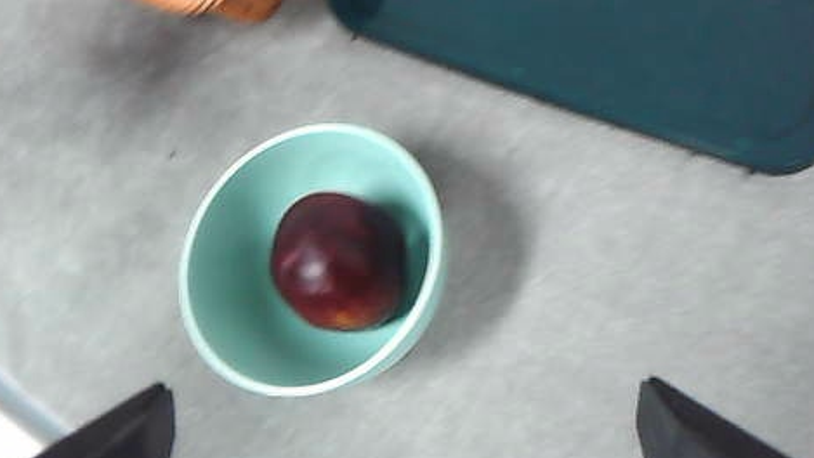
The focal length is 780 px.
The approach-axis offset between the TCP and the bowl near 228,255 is 23.4 centimeters.
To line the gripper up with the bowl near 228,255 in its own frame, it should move 8.5 centimeters to the left and 7.8 centimeters down.
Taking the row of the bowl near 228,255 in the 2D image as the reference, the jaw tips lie below it.
